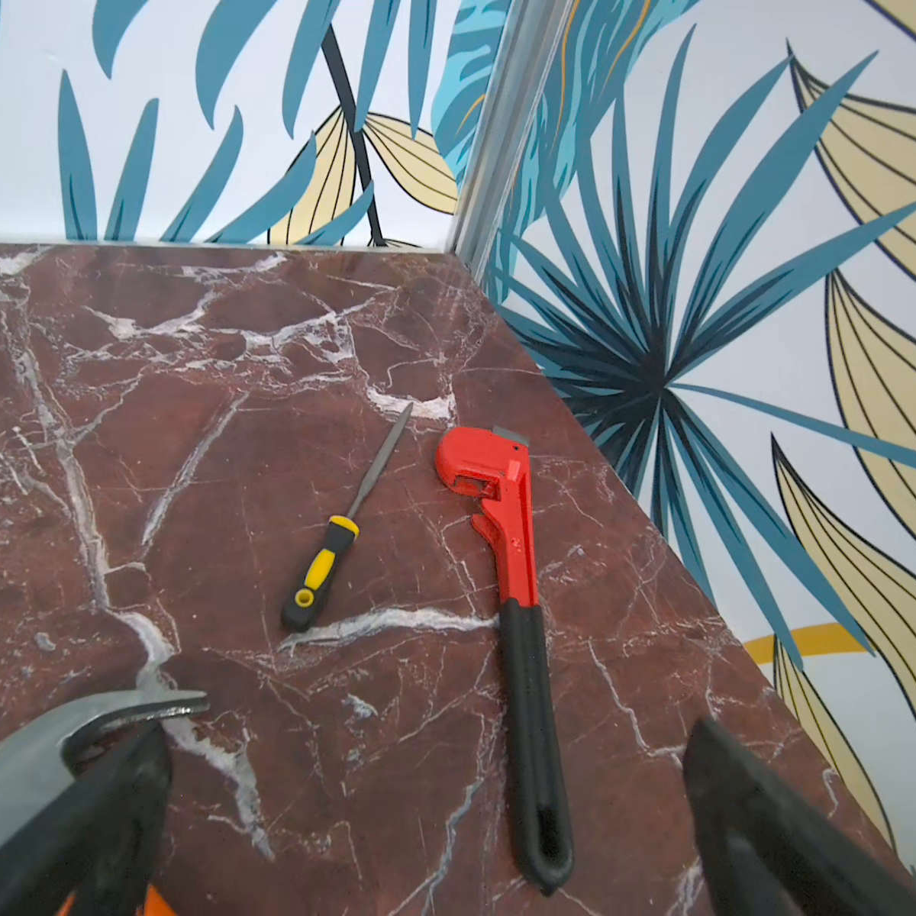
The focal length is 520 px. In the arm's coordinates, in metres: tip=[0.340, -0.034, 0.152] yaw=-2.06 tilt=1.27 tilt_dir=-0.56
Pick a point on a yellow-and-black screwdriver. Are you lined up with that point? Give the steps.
Yellow-and-black screwdriver: at (301, 608)
Where the gripper would land, going straight down: (337, 879)
Gap right in the image ≈ -0.030 m
Gap up in the image ≈ 0.089 m
Image right, in the arm's axes = (cos(yaw), sin(yaw)) = (cos(-2.06), sin(-2.06)) = (-0.470, -0.883)
Image up, in the arm's axes = (-sin(yaw), cos(yaw)) = (0.883, -0.470)
Move = gap right × image right + gap up × image up = -0.030 × (-0.470, -0.883) + 0.089 × (0.883, -0.470) = (0.093, -0.015) m
Target = tip + move = (0.340, -0.034) + (0.093, -0.015) = (0.433, -0.049) m
Distance to move = √(0.093² + (-0.015)²) = 0.094 m
Lined up (within 0.02 m)? 0.094 ≥ 0.02, so no
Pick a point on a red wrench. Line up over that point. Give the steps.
Red wrench: at (479, 459)
Where the gripper would land, going straight down: (337, 879)
Gap right in the image ≈ 0.059 m
Gap up in the image ≈ 0.191 m
Image right, in the arm's axes = (cos(yaw), sin(yaw)) = (cos(-2.06), sin(-2.06)) = (-0.470, -0.883)
Image up, in the arm's axes = (-sin(yaw), cos(yaw)) = (0.883, -0.470)
Move = gap right × image right + gap up × image up = 0.059 × (-0.470, -0.883) + 0.191 × (0.883, -0.470) = (0.141, -0.142) m
Target = tip + move = (0.340, -0.034) + (0.141, -0.142) = (0.481, -0.176) m
Distance to move = √(0.141² + (-0.142)²) = 0.200 m
Already lined up (within 0.02 m)? 0.200 ≥ 0.02, so no
